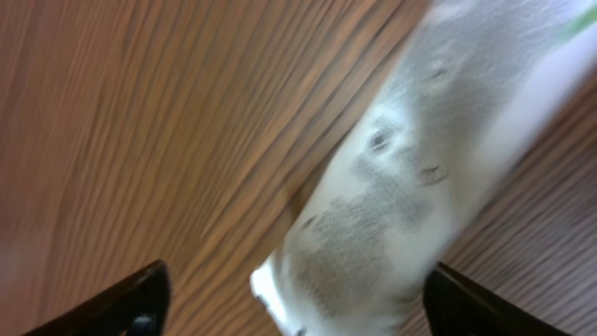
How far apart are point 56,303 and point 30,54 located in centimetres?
20.8

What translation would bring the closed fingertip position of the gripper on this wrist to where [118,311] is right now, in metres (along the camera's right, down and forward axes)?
(-0.041, -0.002, -0.026)

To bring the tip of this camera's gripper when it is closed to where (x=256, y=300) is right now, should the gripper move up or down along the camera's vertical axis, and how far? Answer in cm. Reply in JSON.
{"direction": "down", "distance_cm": 4.3}

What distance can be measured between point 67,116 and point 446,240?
0.842 feet

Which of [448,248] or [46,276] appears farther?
[46,276]

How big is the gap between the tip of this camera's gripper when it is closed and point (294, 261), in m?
0.068

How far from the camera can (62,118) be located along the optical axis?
221 millimetres

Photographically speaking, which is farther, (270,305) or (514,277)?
(270,305)

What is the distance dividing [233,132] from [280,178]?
0.120 ft

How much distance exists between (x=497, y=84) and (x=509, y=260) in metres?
0.072

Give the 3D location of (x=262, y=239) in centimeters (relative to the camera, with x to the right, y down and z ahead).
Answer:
(-1.8, 4.0, 16.9)

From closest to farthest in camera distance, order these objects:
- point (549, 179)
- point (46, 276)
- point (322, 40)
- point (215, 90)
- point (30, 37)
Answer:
point (549, 179) → point (322, 40) → point (215, 90) → point (30, 37) → point (46, 276)

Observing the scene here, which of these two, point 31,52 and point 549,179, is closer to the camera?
point 549,179

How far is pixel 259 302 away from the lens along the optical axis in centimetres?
17.6

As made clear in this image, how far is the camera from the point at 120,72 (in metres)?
0.191

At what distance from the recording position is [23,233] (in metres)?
0.266

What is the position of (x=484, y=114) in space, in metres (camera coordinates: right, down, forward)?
(0.075, -0.021, 0.119)

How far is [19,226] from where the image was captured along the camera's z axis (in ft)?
0.879

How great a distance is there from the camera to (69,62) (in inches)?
8.21

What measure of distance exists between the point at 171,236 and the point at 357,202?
0.126 m

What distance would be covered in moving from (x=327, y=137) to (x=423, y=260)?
70 mm

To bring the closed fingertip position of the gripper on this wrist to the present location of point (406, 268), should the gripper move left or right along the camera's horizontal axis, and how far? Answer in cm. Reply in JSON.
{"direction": "right", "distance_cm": 5.0}

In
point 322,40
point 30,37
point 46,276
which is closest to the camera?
point 322,40

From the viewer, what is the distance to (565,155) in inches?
4.37

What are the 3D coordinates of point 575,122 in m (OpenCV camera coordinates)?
(0.101, -0.016, 0.109)

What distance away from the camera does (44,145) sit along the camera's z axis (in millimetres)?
234

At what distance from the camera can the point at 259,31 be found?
0.150 meters
